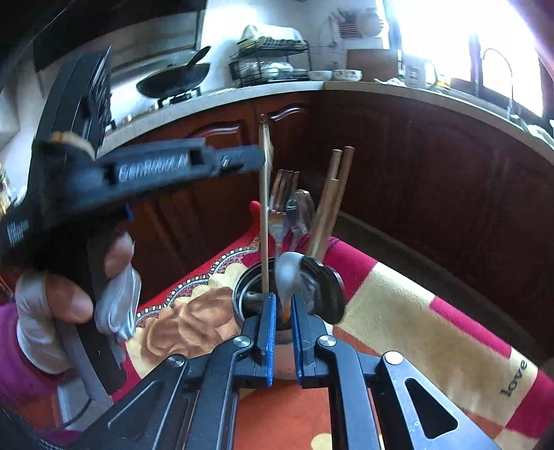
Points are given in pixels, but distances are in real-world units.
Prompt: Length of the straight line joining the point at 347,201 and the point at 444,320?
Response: approximately 1.00 m

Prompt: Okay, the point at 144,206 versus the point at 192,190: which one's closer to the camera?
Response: the point at 144,206

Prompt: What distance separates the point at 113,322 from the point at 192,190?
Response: approximately 0.68 m

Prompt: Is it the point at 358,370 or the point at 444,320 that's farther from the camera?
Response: the point at 444,320

